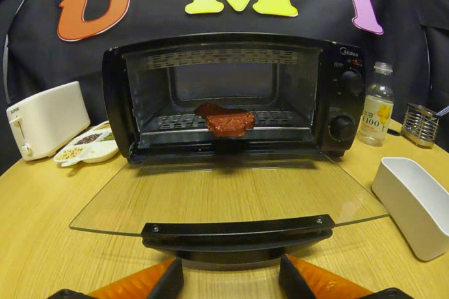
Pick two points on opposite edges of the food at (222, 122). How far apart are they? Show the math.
Actual span ≈ 6.4 cm
Endpoints: (204, 119), (251, 129)
Span in pixels = √((251 − 204)² + (129 − 119)²) = 48 px
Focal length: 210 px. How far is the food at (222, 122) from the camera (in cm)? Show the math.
Distance = focal length × actual span ÷ span in pixels = 210 × 6.4 ÷ 48 = 28.0 cm
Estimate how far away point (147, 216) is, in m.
0.204
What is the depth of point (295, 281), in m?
0.109
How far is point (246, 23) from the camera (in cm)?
44.5
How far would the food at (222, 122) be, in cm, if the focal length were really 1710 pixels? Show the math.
Distance = focal length × actual span ÷ span in pixels = 1710 × 6.4 ÷ 48 = 228.0 cm
